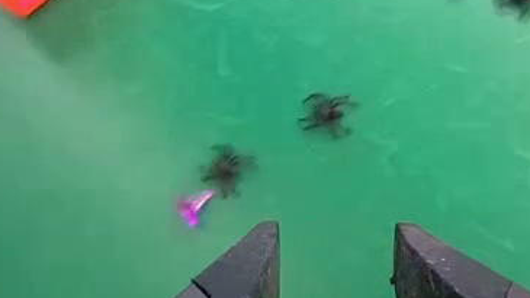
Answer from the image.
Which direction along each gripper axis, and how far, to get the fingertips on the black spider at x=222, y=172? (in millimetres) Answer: left 58, down 45, forward 165
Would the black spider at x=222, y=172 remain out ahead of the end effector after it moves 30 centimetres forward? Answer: No
